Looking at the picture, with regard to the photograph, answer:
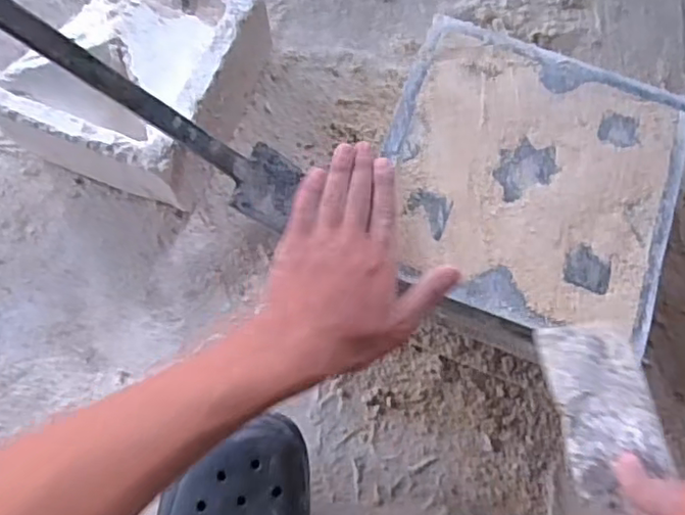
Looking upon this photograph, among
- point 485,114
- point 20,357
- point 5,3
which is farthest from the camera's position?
point 20,357

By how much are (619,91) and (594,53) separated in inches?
7.17

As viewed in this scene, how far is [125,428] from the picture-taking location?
31.6 cm

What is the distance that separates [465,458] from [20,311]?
1.355 feet

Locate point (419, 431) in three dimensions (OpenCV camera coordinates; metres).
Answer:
(0.067, 0.151, 0.564)

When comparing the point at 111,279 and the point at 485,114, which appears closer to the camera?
the point at 485,114

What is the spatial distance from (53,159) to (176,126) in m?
0.180

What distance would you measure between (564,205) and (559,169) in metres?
0.030

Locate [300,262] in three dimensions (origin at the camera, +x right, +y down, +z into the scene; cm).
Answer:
(-2.8, 0.2, 41.9)

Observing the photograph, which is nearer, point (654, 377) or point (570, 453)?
point (570, 453)

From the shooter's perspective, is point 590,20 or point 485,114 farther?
point 590,20

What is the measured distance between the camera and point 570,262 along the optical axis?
1.546 ft

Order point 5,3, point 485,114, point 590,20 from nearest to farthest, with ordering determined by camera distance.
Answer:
point 5,3, point 485,114, point 590,20

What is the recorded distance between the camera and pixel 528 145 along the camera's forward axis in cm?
49.1

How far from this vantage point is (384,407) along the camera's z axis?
0.567m

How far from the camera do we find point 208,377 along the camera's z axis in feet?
1.131

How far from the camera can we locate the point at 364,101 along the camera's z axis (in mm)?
636

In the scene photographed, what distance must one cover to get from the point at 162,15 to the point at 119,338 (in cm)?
29.7

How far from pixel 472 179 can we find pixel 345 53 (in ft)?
0.817

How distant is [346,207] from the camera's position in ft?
1.499

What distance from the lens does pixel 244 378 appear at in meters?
0.351

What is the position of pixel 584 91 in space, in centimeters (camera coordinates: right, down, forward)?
(19.7, -13.5, 50.3)

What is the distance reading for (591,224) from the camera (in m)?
0.479
